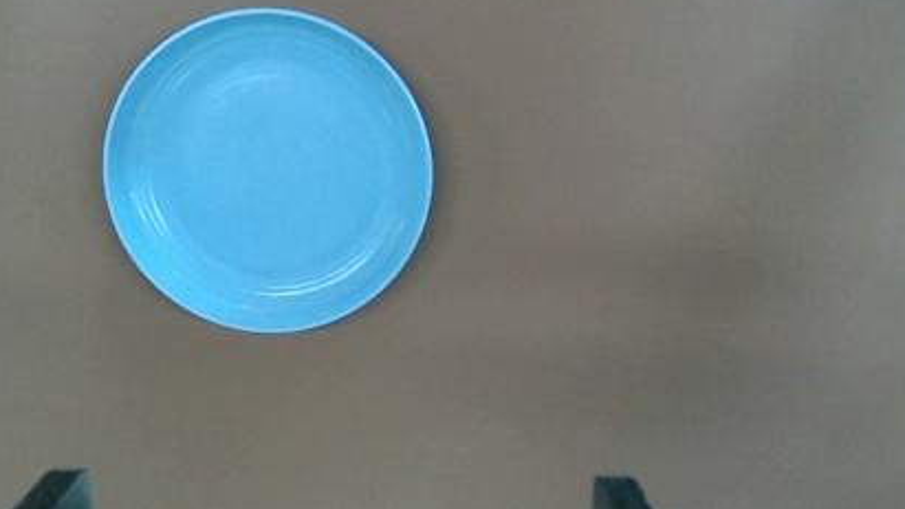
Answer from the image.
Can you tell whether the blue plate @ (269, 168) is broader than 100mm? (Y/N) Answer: Y
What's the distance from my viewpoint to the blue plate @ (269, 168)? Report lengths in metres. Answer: about 0.537m
